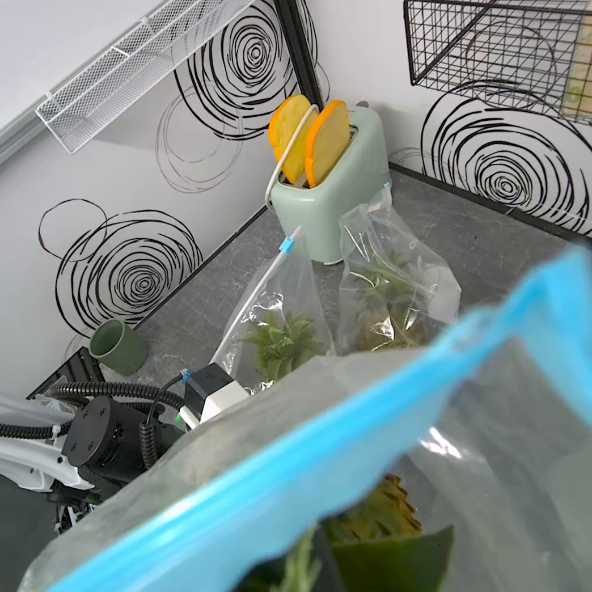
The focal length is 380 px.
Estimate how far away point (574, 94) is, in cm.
30.1
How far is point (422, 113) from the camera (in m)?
0.674
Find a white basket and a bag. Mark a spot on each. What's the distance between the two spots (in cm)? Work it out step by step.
White basket: pixel (76, 110), depth ≈ 57.4 cm
Bag: pixel (398, 284), depth ≈ 48.3 cm
Difference across the image ≈ 51.6 cm
Depth difference = 57.4 − 48.3 = 9.1 cm
Straight-line distance = √(difference across the image² + depth difference²) = √(51.6² + 9.1²) = 52.4 cm
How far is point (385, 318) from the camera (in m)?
0.477
